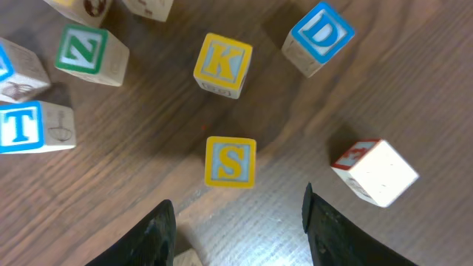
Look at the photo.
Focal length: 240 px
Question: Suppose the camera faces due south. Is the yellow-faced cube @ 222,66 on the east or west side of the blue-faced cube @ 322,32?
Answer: east

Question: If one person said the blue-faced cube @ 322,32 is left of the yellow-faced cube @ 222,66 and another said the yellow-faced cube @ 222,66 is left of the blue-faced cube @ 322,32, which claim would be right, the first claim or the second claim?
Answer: the second claim

